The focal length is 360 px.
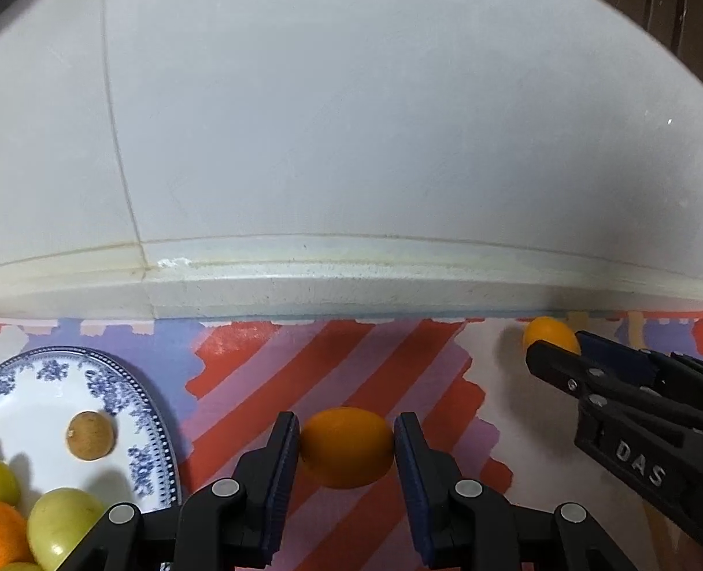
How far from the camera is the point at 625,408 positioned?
89mm

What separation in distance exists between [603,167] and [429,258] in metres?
0.142

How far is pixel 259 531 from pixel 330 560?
0.318 ft

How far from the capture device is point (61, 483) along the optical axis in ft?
0.399

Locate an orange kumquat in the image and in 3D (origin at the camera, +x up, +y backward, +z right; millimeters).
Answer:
(348, 448), at (-53, -106, -1)

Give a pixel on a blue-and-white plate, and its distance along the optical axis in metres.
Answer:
(131, 396), 0.164 metres

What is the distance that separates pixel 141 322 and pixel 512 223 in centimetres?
25.3

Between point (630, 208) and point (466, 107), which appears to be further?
point (630, 208)

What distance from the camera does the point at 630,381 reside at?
0.459 feet

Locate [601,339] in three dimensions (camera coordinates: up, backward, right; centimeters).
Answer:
(-2.6, -16.3, 14.2)

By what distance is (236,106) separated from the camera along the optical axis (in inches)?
5.99

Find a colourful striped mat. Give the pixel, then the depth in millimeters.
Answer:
(351, 356), 214 millimeters

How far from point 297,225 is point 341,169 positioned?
4.2 cm

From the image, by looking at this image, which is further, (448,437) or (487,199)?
(487,199)

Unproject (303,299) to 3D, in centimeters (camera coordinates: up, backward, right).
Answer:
(-0.8, -21.8, -3.0)

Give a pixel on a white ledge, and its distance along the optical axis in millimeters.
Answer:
[351,281], 214 millimeters

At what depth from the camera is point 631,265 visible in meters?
0.251

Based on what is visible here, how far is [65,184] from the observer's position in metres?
0.155

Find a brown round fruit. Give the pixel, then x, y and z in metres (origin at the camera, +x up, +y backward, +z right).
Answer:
[91,435], at (-0.071, -0.133, -0.134)

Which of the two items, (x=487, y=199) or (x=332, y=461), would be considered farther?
(x=487, y=199)

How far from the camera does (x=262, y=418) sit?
0.179 meters

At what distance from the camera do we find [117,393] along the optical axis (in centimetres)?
16.5
